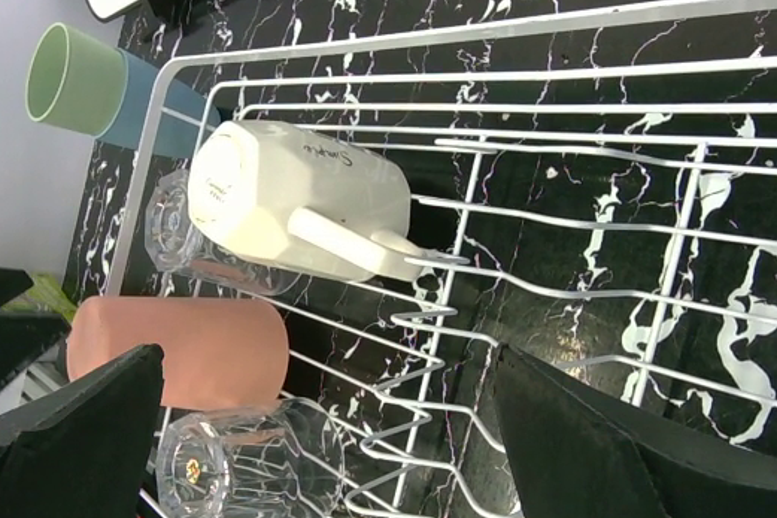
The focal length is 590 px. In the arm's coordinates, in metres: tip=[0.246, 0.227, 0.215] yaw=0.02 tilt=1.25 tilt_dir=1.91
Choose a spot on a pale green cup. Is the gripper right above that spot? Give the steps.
Pale green cup: at (72, 82)
Where the gripper would land: (600, 395)
Error right in the image ≈ -0.296 m
Error up in the image ≈ 0.238 m
Image right, in the arm's axes = (cos(yaw), sin(yaw)) = (cos(0.02), sin(0.02)) = (1.000, 0.020)
Image up, in the arm's axes = (-sin(yaw), cos(yaw)) = (-0.020, 1.000)
Move = error right × image right + error up × image up = -0.296 × (1.000, 0.020) + 0.238 × (-0.020, 1.000) = (-0.301, 0.232) m
Target = tip + move = (0.246, 0.227) + (-0.301, 0.232) = (-0.055, 0.459) m
Distance to move = √((-0.301)² + 0.232²) = 0.380 m
Lined up (within 0.02 m)? 0.380 ≥ 0.02, so no
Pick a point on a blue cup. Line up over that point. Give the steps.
Blue cup: at (130, 91)
Where the gripper would land: (600, 395)
Error right in the image ≈ -0.292 m
Error up in the image ≈ 0.249 m
Image right, in the arm's axes = (cos(yaw), sin(yaw)) = (cos(0.02), sin(0.02)) = (1.000, 0.020)
Image up, in the arm's axes = (-sin(yaw), cos(yaw)) = (-0.020, 1.000)
Move = error right × image right + error up × image up = -0.292 × (1.000, 0.020) + 0.249 × (-0.020, 1.000) = (-0.297, 0.243) m
Target = tip + move = (0.246, 0.227) + (-0.297, 0.243) = (-0.051, 0.470) m
Distance to move = √((-0.297)² + 0.243²) = 0.384 m
Lined up already (within 0.02 m)? 0.384 ≥ 0.02, so no
